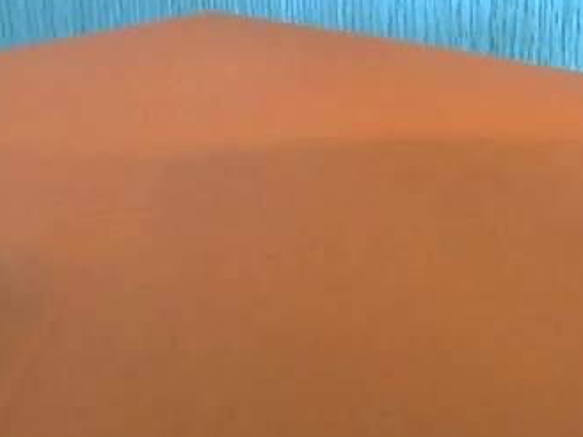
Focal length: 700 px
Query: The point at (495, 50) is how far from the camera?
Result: The camera is 0.229 metres from the point at (495, 50).
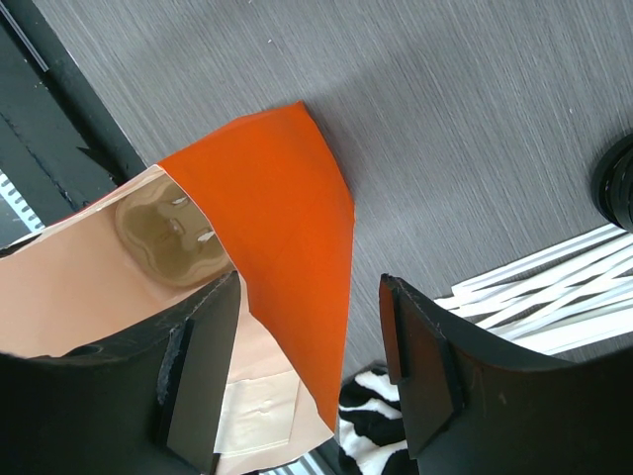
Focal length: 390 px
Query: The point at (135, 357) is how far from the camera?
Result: The camera is 0.068 metres from the point at (135, 357).
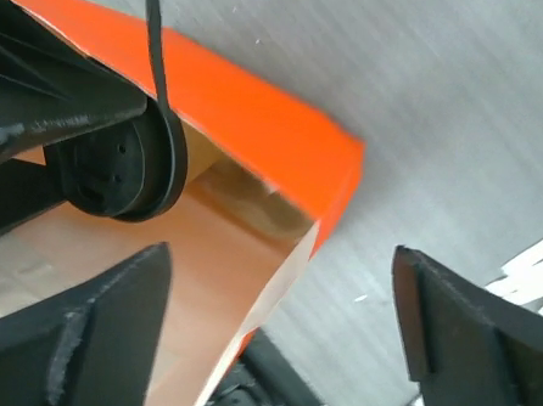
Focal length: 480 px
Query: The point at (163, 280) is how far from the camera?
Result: The camera is 0.143 metres from the point at (163, 280).
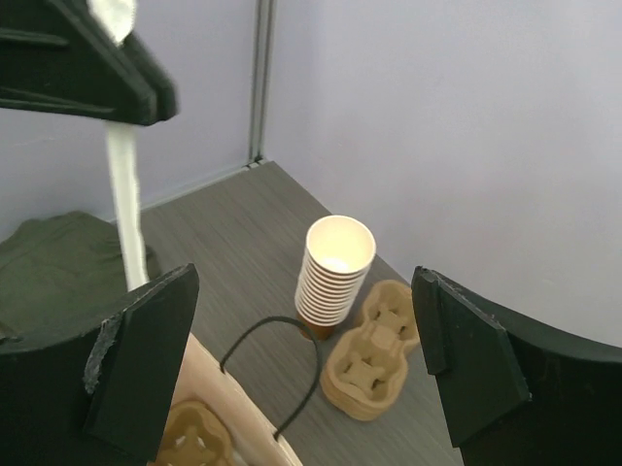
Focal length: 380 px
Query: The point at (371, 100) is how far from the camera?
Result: The camera is 0.656 metres from the point at (371, 100).
